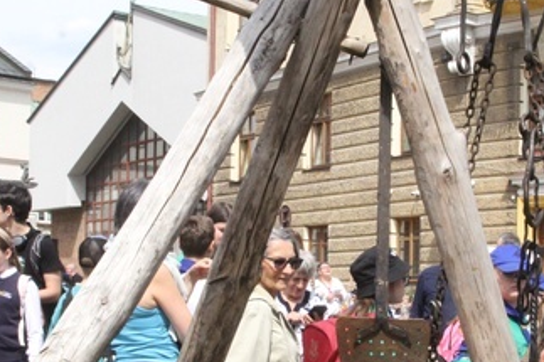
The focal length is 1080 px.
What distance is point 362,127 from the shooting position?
21631mm

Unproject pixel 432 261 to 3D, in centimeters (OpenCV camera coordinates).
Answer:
(297, 149, 1980)

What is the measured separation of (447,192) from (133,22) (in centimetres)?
3024

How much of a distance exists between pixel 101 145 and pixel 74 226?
3.75 metres

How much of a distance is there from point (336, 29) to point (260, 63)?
23cm

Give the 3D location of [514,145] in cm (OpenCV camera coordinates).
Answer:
(434, -64, 1916)

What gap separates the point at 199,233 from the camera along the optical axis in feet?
18.5

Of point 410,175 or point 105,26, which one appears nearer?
point 410,175

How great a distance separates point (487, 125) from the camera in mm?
19834

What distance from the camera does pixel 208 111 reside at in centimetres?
288

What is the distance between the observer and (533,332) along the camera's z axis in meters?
3.16

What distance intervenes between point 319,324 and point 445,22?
14930mm

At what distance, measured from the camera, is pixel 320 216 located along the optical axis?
2289 cm

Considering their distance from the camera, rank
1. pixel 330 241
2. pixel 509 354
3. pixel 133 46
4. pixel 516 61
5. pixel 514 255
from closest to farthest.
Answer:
pixel 509 354 → pixel 514 255 → pixel 516 61 → pixel 330 241 → pixel 133 46

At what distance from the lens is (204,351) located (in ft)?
10.1

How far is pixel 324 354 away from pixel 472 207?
2196 mm

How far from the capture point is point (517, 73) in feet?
61.9

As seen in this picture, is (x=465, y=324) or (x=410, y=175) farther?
(x=410, y=175)

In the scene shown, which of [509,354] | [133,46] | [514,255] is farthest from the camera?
[133,46]

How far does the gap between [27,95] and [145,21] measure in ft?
82.5

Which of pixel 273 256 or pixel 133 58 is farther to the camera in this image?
pixel 133 58

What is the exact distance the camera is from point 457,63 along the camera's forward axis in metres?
3.51

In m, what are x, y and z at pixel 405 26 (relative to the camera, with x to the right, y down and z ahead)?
(0.37, -0.42, 2.97)
